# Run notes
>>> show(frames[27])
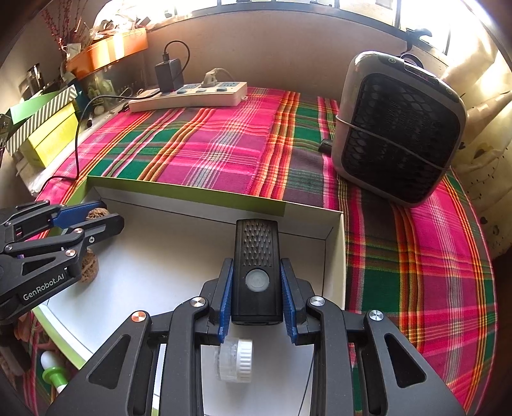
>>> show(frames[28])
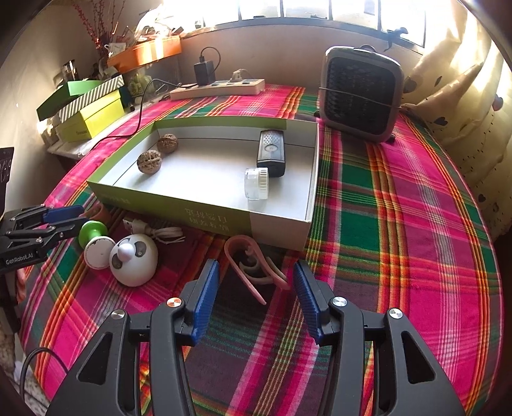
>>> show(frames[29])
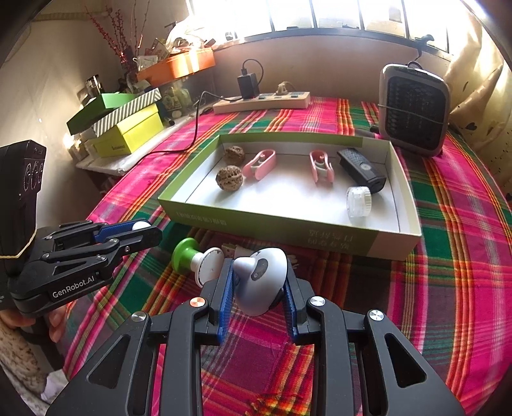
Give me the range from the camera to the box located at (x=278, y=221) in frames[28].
About 0.118 m from the camera.
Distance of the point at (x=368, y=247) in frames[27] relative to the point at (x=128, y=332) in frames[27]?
roughly 0.166 m
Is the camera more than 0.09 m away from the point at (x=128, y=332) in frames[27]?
No.
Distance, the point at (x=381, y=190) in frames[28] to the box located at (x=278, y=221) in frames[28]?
approx 0.137 m
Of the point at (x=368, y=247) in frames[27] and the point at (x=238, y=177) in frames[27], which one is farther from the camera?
The point at (x=238, y=177) in frames[27] is further away.
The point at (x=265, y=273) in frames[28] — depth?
Somewhere near 0.123 m.
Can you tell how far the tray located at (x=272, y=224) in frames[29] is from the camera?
Looks like 0.149 m.
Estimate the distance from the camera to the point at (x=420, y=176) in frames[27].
It's 0.122 m away.
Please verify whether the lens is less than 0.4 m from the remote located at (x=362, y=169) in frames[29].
Yes.
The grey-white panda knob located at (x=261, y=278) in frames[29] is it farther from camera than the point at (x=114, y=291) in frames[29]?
No.
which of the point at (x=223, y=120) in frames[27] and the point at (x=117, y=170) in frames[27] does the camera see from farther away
It's the point at (x=223, y=120) in frames[27].
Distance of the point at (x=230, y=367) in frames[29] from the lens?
0.105 m, roughly.
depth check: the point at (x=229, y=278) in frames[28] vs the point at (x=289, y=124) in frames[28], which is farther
the point at (x=289, y=124) in frames[28]
